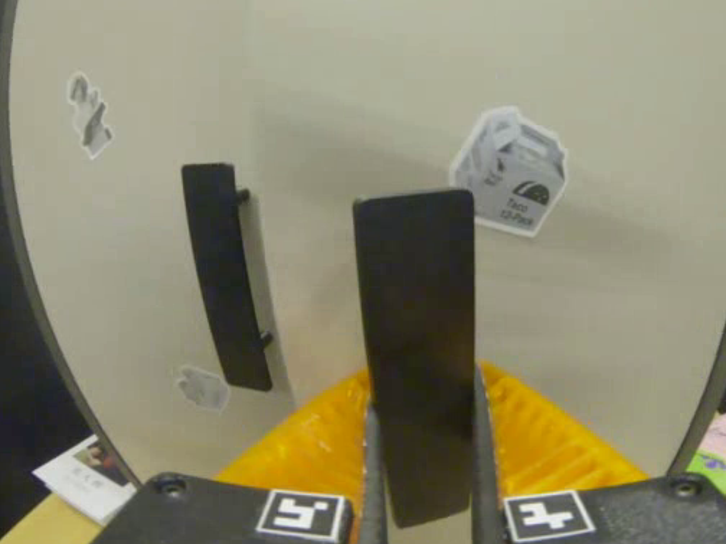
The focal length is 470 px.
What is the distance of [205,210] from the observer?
8.86 inches

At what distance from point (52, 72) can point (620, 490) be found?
0.375 m

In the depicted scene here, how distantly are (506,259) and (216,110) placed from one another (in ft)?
0.592

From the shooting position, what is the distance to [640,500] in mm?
63

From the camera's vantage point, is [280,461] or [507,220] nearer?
[280,461]

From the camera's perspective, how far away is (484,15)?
0.161m

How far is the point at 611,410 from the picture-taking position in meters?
0.250

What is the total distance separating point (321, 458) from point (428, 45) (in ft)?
0.564

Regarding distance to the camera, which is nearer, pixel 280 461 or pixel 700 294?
pixel 280 461

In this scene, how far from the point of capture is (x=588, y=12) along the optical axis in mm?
159

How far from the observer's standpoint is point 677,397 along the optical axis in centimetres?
24.8

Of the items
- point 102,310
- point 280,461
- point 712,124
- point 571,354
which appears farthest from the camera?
point 102,310

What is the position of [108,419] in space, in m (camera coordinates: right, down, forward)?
(-0.246, 0.170, 0.375)

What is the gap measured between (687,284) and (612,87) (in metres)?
0.133

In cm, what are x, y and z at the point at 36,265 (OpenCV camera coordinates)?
(-26.5, 0.9, 30.6)

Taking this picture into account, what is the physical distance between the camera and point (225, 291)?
24.2 centimetres

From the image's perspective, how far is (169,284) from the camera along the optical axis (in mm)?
287

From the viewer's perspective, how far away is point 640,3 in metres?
0.154

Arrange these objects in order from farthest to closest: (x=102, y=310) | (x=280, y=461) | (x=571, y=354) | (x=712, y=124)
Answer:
(x=102, y=310) > (x=571, y=354) > (x=712, y=124) > (x=280, y=461)

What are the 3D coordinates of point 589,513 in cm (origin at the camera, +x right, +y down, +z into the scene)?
(3.6, 5.1, 6.4)

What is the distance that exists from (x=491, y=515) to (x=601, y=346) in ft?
0.625

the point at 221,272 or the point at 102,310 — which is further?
the point at 102,310

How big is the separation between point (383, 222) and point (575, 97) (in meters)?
0.126
